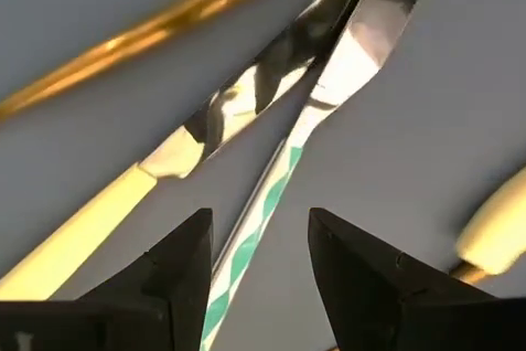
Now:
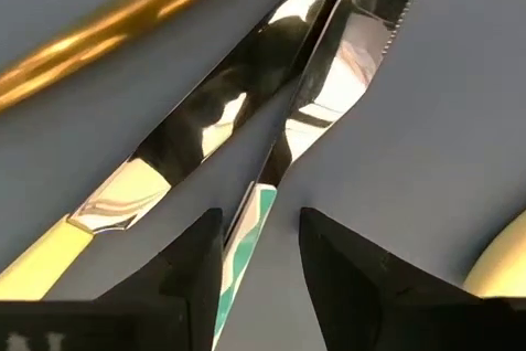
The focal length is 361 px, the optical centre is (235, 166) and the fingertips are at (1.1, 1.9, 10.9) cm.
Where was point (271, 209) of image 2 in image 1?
[297, 164]
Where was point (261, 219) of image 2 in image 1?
[289, 170]
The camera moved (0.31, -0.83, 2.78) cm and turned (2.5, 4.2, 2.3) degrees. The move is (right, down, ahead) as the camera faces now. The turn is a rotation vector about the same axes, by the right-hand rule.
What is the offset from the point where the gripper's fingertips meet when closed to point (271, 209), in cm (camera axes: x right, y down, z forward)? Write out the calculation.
Same point in image 1: (297, 164)
Lens distortion: small
Without the rotation = (297, 164) rotated by (-2.5, -4.2, -2.3) degrees = (270, 178)
Shift in y = 178 - 209 = -31 px
Pixels from centre = 178 - 166 = 12 px
Depth = (focal length * move down - pixels from centre * move ahead) / shift = (361 * (-0.83) - 12 * 2.78) / (-31) = (-299.63 - 33.36) / (-31) = -332.99 / (-31) = 10.7 cm
Right of the camera = (x - centre x) * depth / focal length = (271 - 235) * 10.7 / 361 = 1.1 cm
Down from the camera = (y - centre y) * depth / focal length = (209 - 166) * 10.7 / 361 = 1.3 cm
From the fingertips = (right, down, depth) - fingertips = (1.1, 1.3, 10.7) - (1.1, 1.9, 10.9) = (0.0, -0.6, -0.2) cm
Would closing now pinch that exact spot? yes
